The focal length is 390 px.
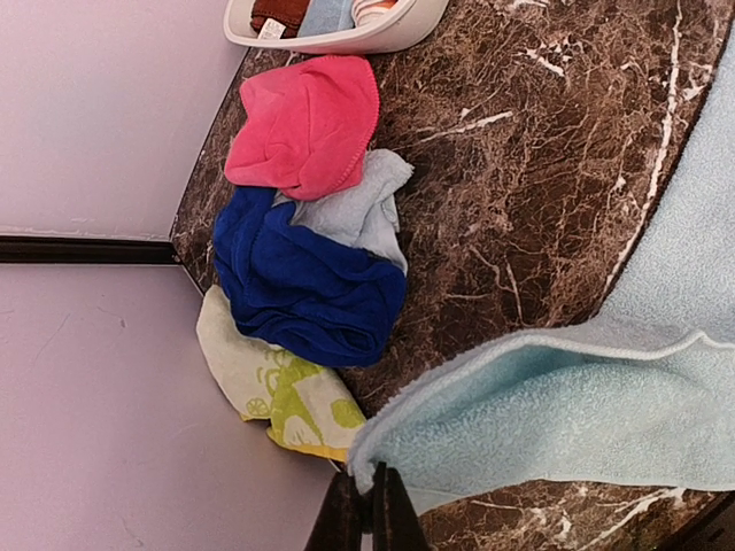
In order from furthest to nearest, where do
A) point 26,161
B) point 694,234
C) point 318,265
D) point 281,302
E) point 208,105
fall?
point 208,105
point 26,161
point 281,302
point 318,265
point 694,234

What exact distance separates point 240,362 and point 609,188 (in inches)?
15.40

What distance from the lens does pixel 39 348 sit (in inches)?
13.53

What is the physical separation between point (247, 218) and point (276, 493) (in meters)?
0.283

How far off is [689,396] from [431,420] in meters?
0.227

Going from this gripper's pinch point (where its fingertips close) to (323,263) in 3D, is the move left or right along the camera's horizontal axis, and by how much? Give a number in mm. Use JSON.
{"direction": "left", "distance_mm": 30}

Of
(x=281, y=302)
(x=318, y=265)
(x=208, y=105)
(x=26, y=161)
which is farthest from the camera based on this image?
(x=208, y=105)

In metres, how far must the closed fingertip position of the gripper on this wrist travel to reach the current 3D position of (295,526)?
0.326

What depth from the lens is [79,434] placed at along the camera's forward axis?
0.978ft

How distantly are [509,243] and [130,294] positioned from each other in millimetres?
505

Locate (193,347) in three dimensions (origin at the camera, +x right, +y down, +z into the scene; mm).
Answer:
(-222, 95, 497)

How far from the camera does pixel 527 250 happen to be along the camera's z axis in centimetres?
27.6

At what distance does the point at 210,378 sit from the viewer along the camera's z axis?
0.466 metres

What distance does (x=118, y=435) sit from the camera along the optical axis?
326 millimetres

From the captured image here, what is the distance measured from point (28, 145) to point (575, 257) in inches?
24.05

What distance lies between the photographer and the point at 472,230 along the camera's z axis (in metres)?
0.303

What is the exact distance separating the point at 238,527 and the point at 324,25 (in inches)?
19.36

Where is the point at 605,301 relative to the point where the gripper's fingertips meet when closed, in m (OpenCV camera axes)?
(0.172, -0.037, 0.147)

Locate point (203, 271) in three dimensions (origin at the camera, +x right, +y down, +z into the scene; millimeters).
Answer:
(-214, -8, 522)

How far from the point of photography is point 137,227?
0.567 metres

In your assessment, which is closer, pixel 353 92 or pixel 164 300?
pixel 353 92

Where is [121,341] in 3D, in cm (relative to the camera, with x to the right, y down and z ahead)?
(-29.7, 8.1, 43.0)

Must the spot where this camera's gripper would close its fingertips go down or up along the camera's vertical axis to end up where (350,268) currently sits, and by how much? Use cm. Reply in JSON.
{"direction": "up", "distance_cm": 6.1}

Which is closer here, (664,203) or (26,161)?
(664,203)

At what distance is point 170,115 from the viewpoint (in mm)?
491

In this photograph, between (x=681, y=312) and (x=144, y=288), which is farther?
(x=144, y=288)

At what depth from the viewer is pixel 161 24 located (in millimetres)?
393
